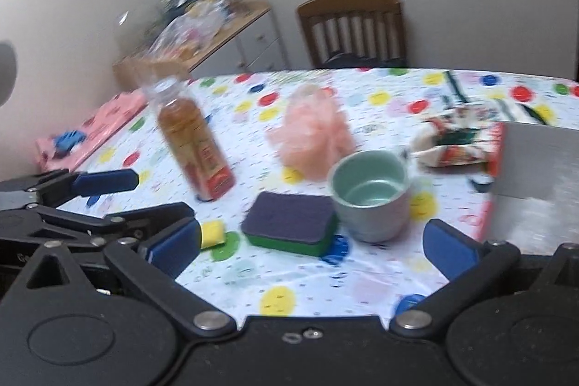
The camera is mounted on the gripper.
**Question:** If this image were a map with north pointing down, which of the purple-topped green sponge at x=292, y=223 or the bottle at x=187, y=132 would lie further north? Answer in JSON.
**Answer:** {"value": "the purple-topped green sponge"}

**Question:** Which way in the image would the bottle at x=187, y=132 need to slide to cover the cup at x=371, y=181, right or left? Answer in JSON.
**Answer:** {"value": "right"}

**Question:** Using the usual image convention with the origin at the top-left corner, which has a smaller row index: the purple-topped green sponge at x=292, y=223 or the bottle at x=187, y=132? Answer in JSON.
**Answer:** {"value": "the bottle"}

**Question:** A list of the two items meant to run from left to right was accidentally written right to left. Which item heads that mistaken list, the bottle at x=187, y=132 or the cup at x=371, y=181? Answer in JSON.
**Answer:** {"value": "the cup"}

